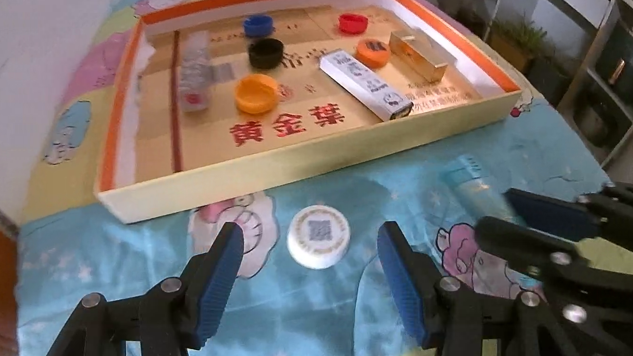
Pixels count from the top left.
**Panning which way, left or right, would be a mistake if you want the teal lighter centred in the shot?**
left

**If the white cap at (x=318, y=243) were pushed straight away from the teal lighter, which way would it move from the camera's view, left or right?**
left

